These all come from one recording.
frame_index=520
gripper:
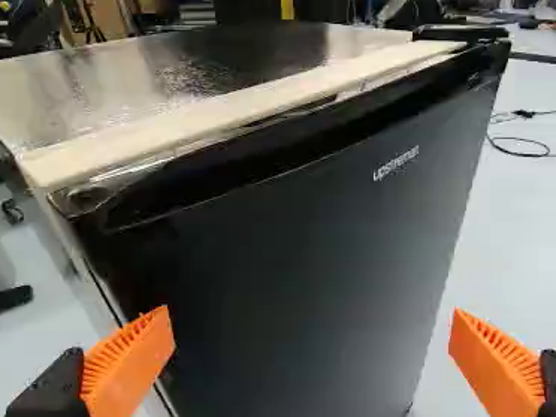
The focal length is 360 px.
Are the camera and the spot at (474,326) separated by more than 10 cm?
yep
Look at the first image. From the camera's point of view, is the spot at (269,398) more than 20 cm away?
yep
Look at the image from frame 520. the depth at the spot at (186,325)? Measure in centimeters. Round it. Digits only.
21
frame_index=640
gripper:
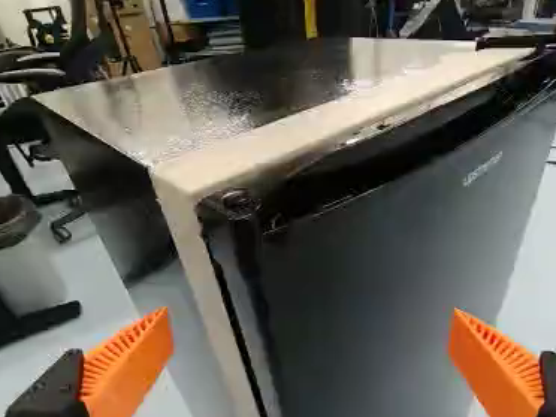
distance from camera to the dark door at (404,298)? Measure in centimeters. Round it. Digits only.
27
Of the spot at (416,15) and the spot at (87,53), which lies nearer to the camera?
spot at (87,53)
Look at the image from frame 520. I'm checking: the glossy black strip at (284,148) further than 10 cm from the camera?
yep
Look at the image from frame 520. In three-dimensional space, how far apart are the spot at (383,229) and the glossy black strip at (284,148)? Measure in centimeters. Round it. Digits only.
15
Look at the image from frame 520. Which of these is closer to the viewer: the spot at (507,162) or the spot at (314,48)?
spot at (314,48)
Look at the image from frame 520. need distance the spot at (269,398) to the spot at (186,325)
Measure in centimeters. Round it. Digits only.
15
